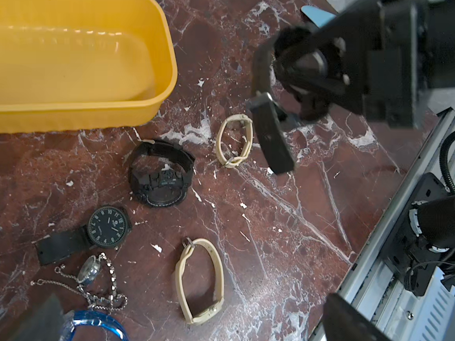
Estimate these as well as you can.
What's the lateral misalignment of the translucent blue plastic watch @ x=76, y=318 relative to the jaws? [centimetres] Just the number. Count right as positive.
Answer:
-9.6
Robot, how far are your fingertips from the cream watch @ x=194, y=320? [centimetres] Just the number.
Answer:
17.4
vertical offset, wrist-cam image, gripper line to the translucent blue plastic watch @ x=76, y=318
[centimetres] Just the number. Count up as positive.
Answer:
-11.8
